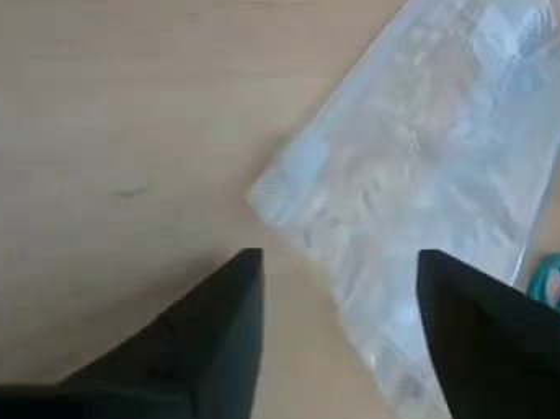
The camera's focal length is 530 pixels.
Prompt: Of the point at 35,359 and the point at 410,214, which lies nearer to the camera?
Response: point at 35,359

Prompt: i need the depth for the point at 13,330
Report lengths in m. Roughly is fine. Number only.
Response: 0.08

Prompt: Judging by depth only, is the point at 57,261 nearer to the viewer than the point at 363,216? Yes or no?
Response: yes

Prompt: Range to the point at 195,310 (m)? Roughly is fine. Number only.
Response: 0.08

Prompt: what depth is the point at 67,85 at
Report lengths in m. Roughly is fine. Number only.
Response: 0.08

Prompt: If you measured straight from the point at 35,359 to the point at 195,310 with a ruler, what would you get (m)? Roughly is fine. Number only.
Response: 0.03

